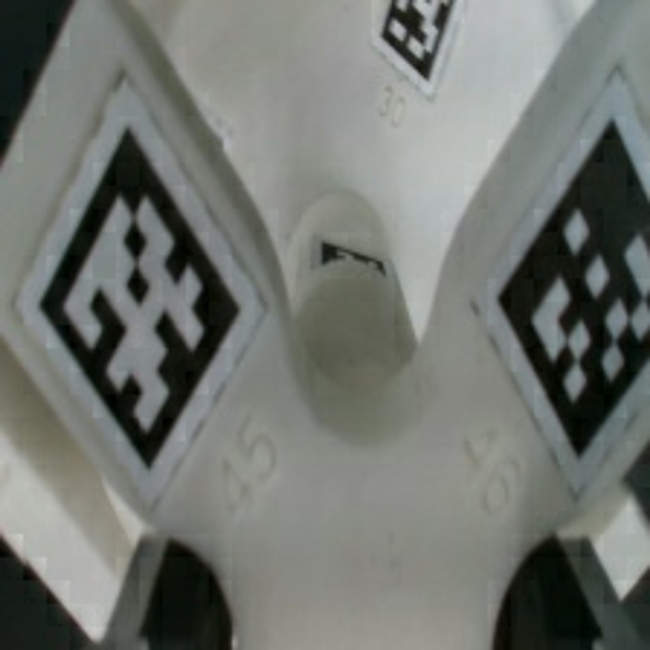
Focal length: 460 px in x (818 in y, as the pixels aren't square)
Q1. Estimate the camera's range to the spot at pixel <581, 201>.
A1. 6.0 centimeters

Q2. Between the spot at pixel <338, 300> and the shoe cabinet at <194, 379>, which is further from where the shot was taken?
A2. no shoe cabinet in this image

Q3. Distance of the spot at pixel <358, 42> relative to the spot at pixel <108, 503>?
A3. 14.2 centimeters

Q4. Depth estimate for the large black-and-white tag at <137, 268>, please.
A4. 6.1 centimeters

